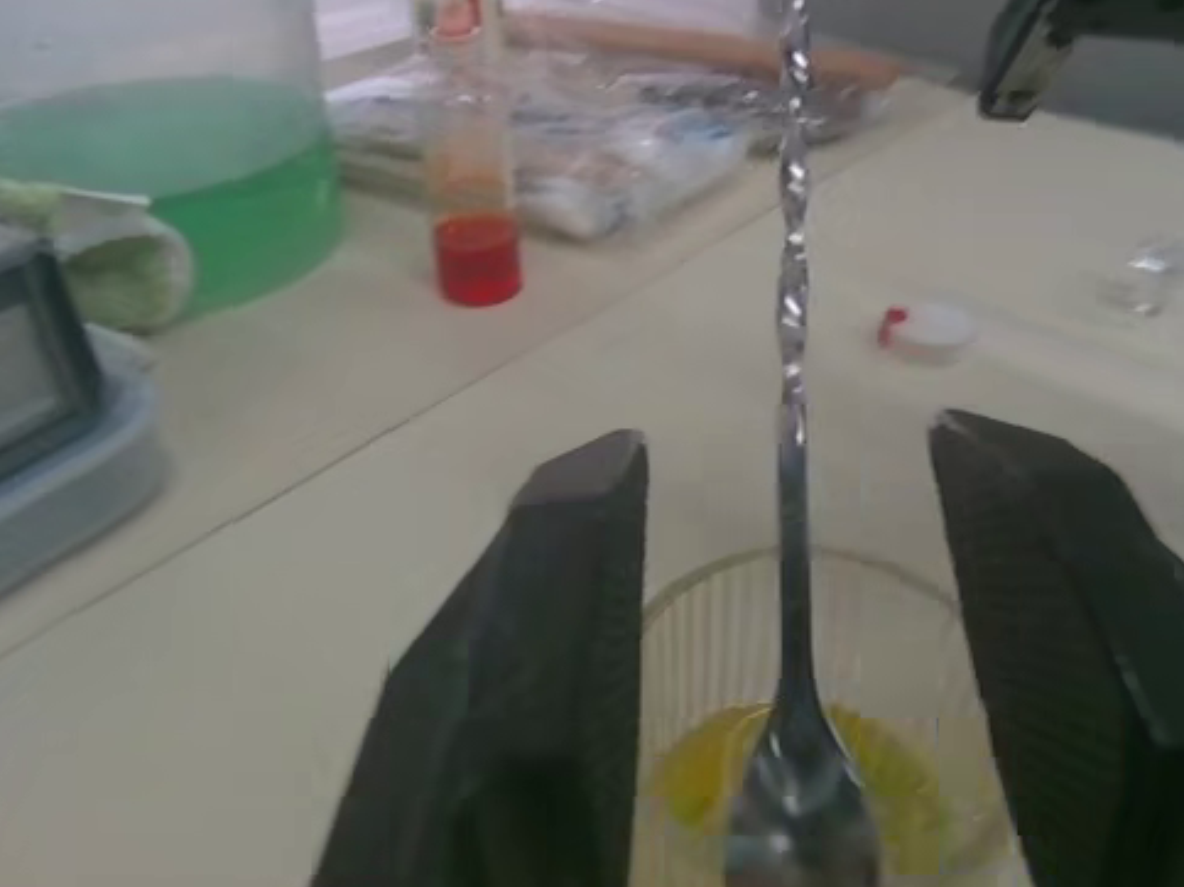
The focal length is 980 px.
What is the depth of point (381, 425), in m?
0.347
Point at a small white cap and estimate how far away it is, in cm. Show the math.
Position in the image: (930, 334)
Edges: (882, 324), (971, 339)
Size in pixels = √((971 − 882)² + (339 − 324)²) = 90 px
True size ≈ 3.6 cm
Distance from the camera = focal length × true size ÷ size in pixels = 980 × 3.6 ÷ 90 = 39.2 cm
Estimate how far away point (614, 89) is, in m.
0.578
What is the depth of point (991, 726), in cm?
8.3
